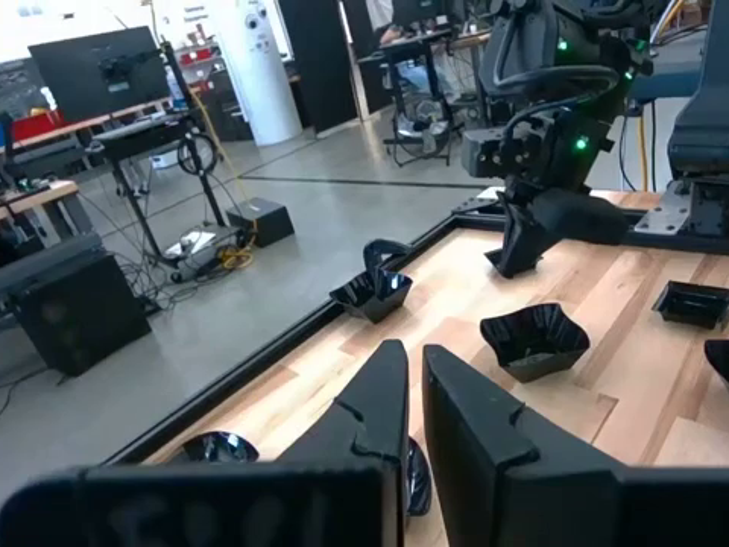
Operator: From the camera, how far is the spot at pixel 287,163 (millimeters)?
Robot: 5228mm
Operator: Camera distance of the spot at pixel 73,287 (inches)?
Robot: 94.8in
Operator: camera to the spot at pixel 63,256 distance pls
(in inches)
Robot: 100.8in
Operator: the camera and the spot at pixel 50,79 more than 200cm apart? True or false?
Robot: true
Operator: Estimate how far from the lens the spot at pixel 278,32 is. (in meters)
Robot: 5.579m
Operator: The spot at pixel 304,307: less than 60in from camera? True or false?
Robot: false
